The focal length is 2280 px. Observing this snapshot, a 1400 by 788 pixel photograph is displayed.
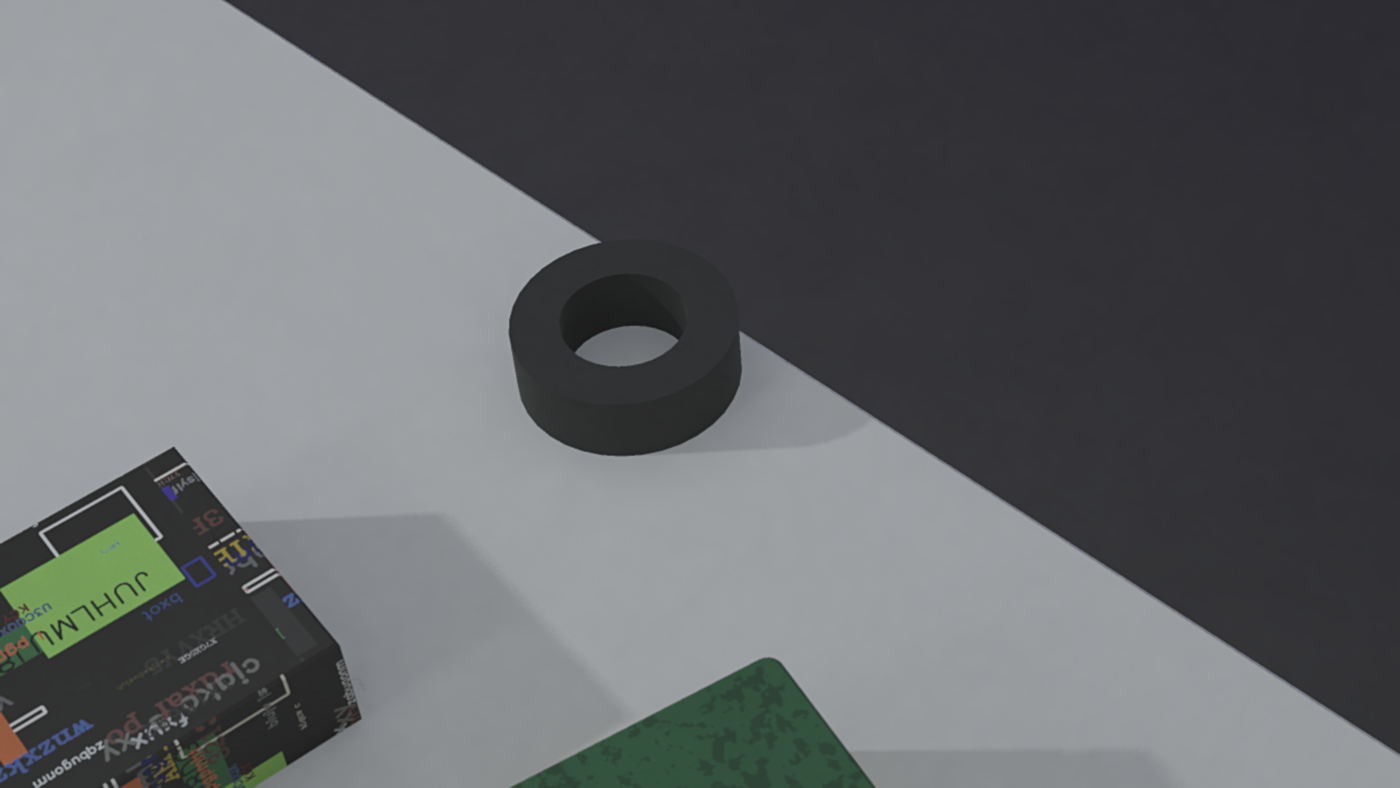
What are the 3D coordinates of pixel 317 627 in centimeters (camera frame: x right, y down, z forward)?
(-8.3, 5.0, 49.2)

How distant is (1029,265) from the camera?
1.785 meters

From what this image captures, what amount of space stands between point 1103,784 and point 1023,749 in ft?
0.062

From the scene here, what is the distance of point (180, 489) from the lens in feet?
1.710

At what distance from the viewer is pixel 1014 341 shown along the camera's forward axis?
173.1 centimetres

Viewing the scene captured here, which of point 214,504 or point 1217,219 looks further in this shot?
point 1217,219

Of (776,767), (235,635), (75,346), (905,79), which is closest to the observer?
(776,767)

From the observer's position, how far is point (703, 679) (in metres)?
0.513

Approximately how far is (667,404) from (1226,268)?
129.4 cm

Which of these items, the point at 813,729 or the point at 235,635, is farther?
the point at 235,635

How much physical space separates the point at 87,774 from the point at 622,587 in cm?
12.9

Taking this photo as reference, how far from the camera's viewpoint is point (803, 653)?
0.516 m

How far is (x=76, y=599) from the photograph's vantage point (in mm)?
502

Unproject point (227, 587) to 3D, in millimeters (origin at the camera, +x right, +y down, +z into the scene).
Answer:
(-104, 43, 501)

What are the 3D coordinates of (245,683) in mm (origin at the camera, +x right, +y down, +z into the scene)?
(-97, 61, 483)

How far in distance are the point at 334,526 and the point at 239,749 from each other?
76 mm

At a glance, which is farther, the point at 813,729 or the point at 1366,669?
the point at 1366,669

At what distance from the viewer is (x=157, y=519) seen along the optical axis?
0.516 m

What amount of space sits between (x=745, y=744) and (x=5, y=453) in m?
0.224

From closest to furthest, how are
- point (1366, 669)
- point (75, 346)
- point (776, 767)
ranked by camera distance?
point (776, 767) → point (75, 346) → point (1366, 669)

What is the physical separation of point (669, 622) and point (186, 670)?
0.360 feet

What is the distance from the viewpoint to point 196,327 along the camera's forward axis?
59.9 centimetres

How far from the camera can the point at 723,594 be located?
0.529m
